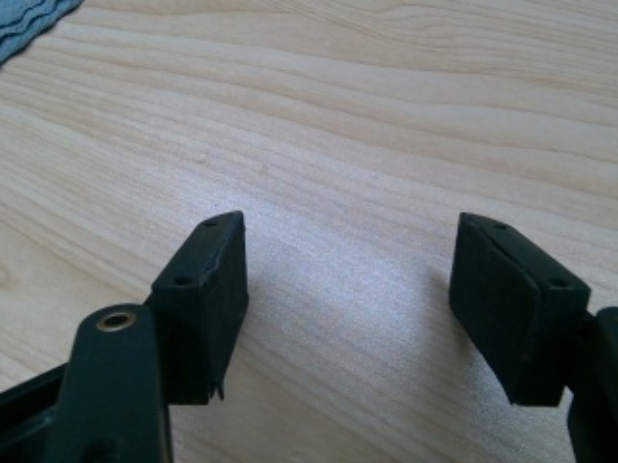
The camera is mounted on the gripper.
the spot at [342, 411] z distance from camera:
9.4 cm
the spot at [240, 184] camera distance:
12.5 cm
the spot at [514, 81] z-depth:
14.6 cm
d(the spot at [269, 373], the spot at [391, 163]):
7.1 cm
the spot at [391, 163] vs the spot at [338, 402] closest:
the spot at [338, 402]
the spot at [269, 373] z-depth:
9.8 cm
